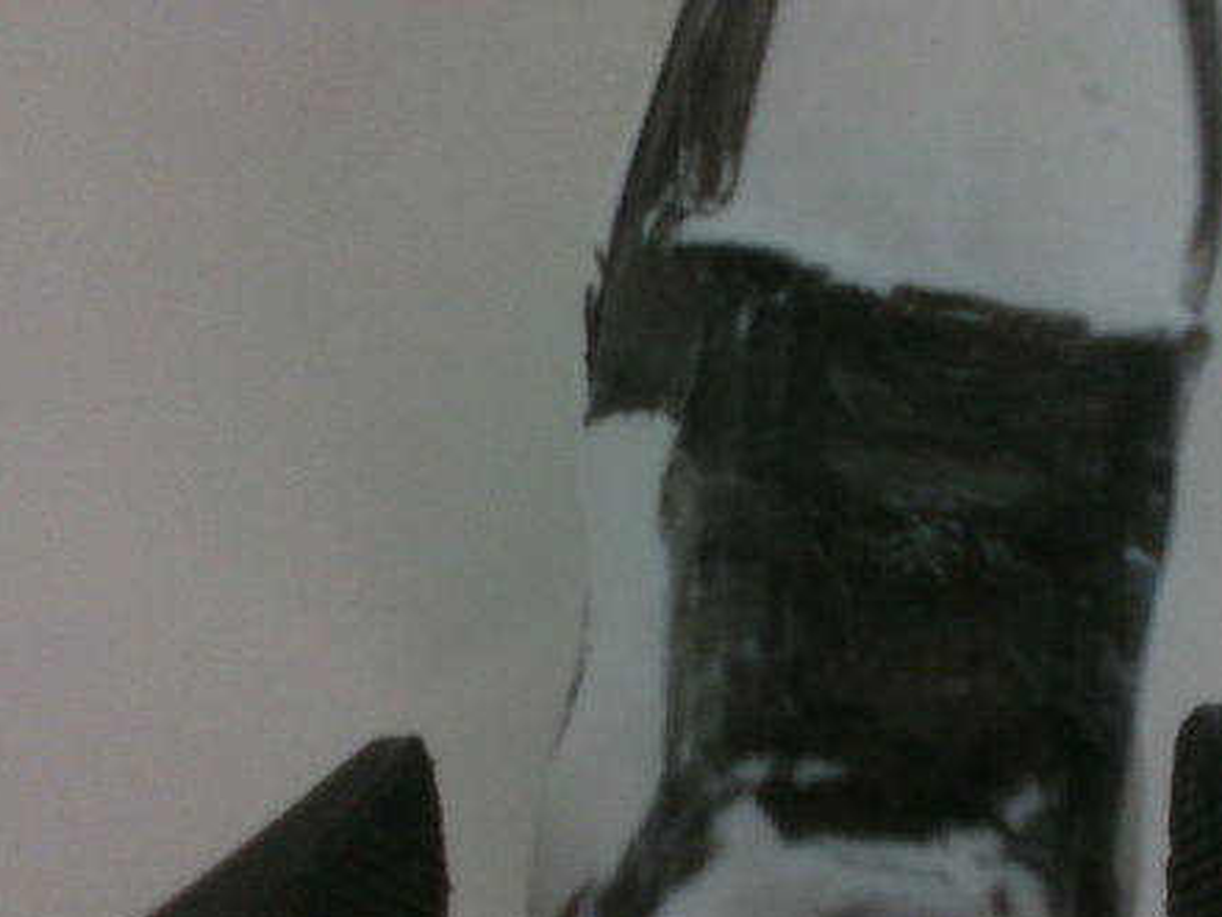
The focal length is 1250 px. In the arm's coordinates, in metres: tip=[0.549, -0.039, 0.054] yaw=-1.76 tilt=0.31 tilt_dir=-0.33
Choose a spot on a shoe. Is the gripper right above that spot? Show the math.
Shoe: pixel (901, 529)
Spot straight below the gripper: (828, 808)
Offset right in the image ≈ 0.004 m
Offset up in the image ≈ 0.029 m
Image right, in the arm's axes = (cos(yaw), sin(yaw)) = (cos(-1.76), sin(-1.76)) = (-0.188, -0.982)
Image up, in the arm's axes = (-sin(yaw), cos(yaw)) = (0.982, -0.188)
Move = offset right * image right + offset up * image up = 0.004 * (-0.188, -0.982) + 0.029 * (0.982, -0.188) = (0.028, -0.009) m
New position = tip + move = (0.549, -0.039) + (0.028, -0.009) = (0.577, -0.048) m
Distance to move = sqrt(0.028^2 + (-0.009)^2) = 0.029 m
Lined up (within 0.02 m)? 0.029 >= 0.02, so no
